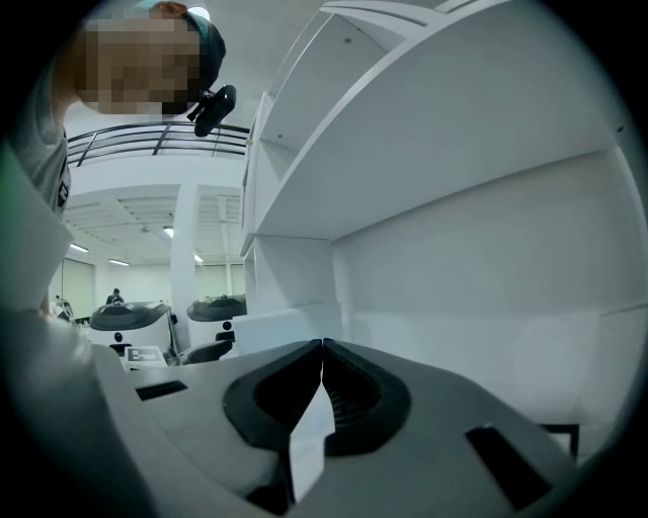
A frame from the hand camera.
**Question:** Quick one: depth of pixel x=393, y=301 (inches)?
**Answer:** 12.5 in

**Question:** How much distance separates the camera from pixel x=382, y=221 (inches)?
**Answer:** 13.1 in

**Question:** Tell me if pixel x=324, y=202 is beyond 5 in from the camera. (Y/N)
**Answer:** Y

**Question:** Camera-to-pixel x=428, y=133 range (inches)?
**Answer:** 3.9 in

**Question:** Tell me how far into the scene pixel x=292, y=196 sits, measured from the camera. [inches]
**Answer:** 8.1 in

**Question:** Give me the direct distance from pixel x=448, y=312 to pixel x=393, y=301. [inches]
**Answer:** 4.6 in

